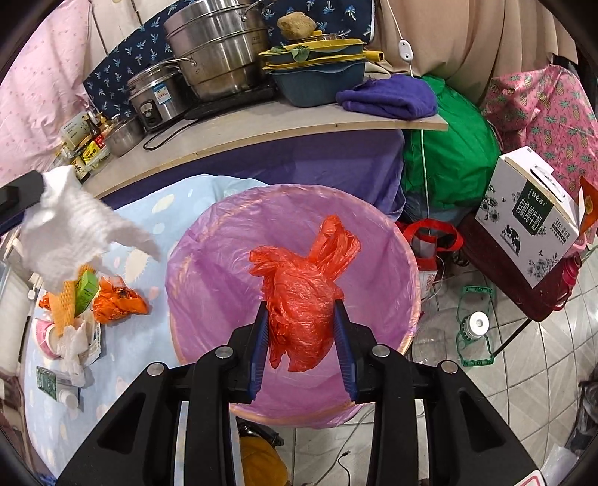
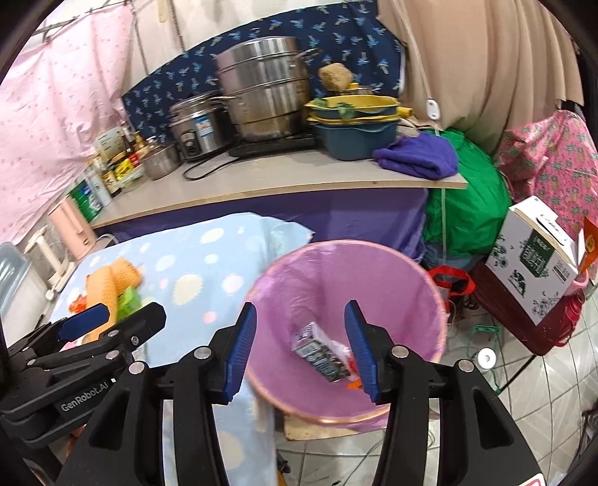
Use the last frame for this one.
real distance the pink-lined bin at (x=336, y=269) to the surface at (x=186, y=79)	111.4 cm
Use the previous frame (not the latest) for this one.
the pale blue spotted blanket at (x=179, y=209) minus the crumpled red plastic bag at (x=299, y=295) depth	23.5 cm
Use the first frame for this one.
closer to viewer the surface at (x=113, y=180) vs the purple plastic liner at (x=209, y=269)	the purple plastic liner at (x=209, y=269)
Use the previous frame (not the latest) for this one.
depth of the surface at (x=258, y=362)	7.7 cm
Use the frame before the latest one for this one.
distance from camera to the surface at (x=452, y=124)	42.3 cm
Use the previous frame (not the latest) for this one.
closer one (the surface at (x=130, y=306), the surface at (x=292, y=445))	the surface at (x=130, y=306)
